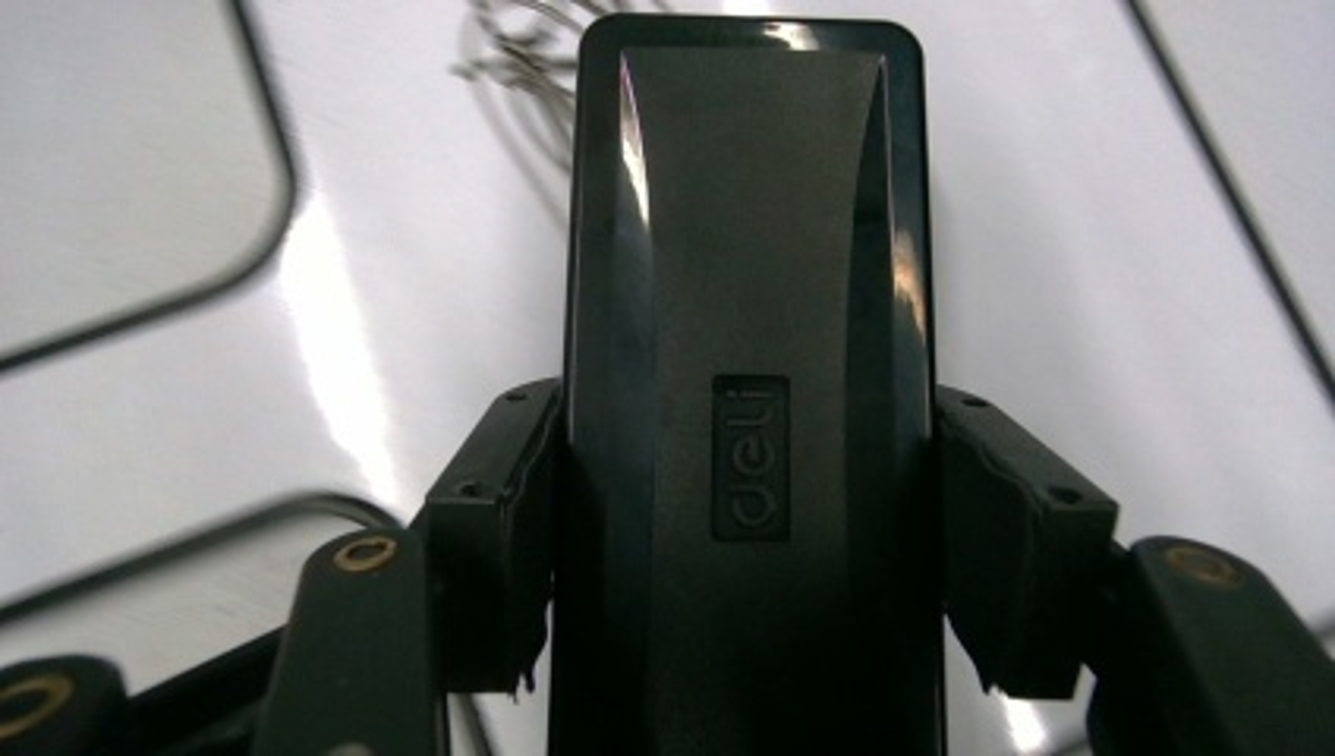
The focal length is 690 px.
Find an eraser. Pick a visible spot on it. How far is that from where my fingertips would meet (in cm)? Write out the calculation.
Where the fingertips would meet: pixel (720, 417), depth ≈ 11.2 cm
Eraser: pixel (750, 379), depth ≈ 7.9 cm
Ahead = object depth - fingertip depth = 7.9 - 11.2 = -3.3 cm
Right of the fingertips ≈ 0.1 cm
Down from the fingertips ≈ -0.6 cm
Total distance = sqrt(ahead^2 + right^2 + down^2) = sqrt((-3.3)^2 + 0.1^2 + (-0.6)^2) = 3.4 cm
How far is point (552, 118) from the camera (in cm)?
12.4
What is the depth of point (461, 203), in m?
0.121
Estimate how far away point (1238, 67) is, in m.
0.138
